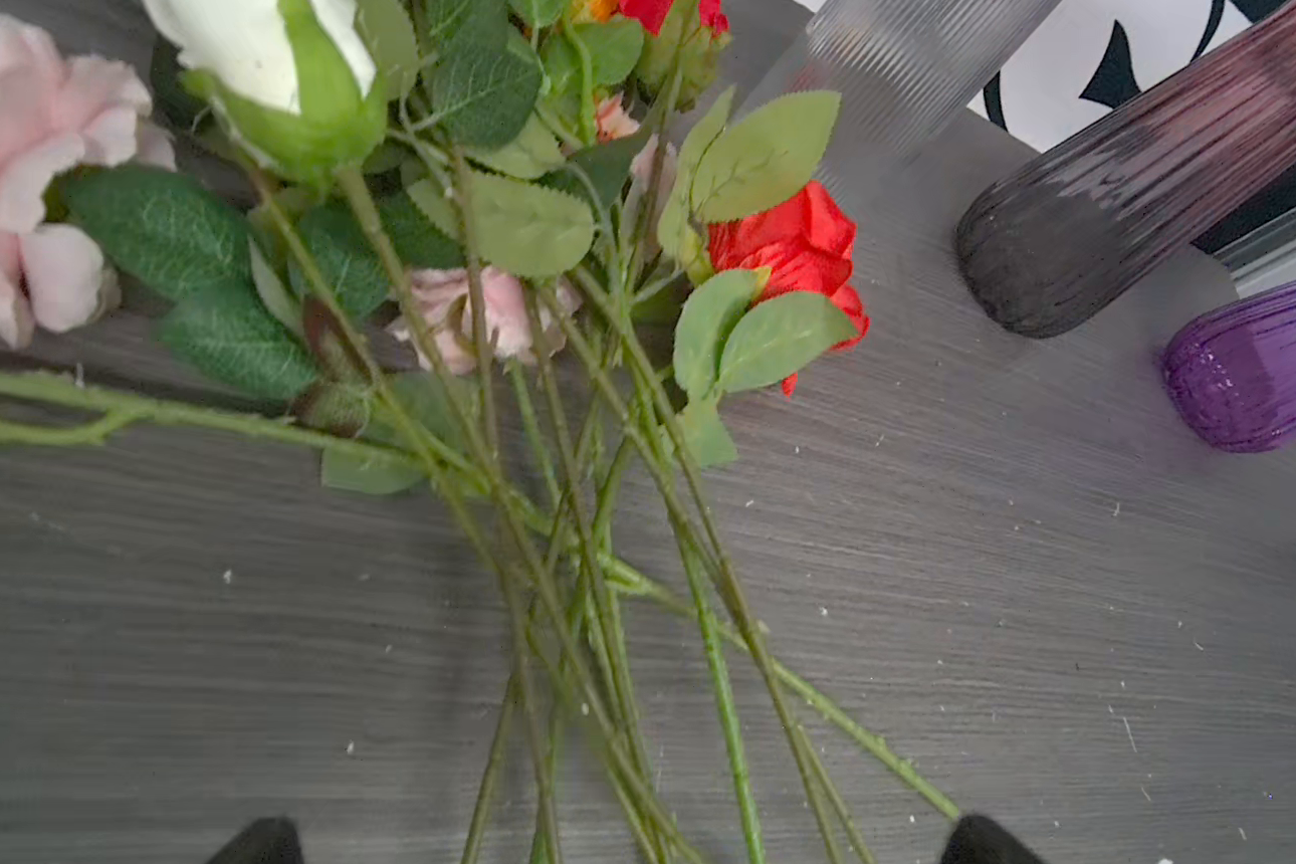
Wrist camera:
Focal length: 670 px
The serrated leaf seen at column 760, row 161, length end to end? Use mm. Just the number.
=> 68
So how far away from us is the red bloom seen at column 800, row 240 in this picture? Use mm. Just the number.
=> 267
